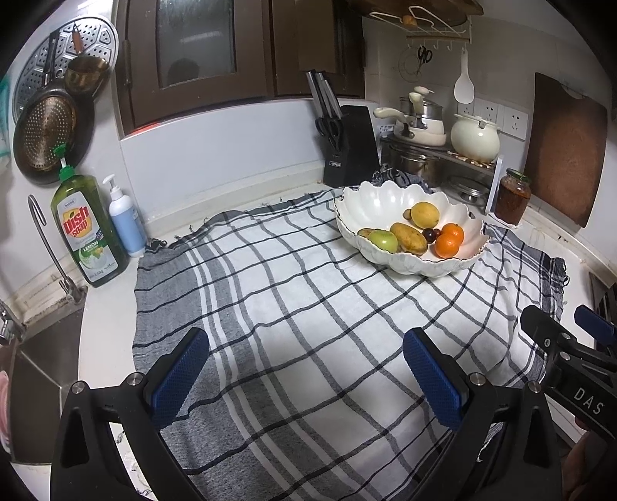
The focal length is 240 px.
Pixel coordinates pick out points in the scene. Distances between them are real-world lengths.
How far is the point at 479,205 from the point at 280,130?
624 millimetres

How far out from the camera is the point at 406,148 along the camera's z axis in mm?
622

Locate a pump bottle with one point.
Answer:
[125, 220]

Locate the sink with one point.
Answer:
(42, 370)

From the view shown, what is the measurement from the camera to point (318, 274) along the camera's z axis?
366mm

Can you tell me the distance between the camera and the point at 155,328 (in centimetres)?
28.3

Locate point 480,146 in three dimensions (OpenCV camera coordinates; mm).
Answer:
(482, -319, 466)

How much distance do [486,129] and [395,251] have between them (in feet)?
1.672

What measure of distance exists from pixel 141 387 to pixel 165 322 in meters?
0.281

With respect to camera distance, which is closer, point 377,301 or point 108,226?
point 377,301

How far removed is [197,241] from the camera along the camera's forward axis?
45.5 cm

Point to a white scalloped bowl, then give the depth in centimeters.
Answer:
[370, 200], 48.2 centimeters

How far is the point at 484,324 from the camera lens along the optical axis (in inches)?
10.31

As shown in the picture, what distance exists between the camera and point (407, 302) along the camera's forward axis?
312 mm

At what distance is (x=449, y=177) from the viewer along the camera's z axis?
62.5 cm

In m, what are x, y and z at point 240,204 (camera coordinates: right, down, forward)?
(-0.169, -0.147, 0.583)

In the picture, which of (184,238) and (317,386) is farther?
(184,238)

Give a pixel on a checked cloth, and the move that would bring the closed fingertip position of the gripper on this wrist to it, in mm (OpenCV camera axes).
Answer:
(309,308), offset (5, 28, 184)

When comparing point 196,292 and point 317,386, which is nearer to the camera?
point 317,386

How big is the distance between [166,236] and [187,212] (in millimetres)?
79

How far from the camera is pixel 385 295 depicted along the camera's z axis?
32.4cm
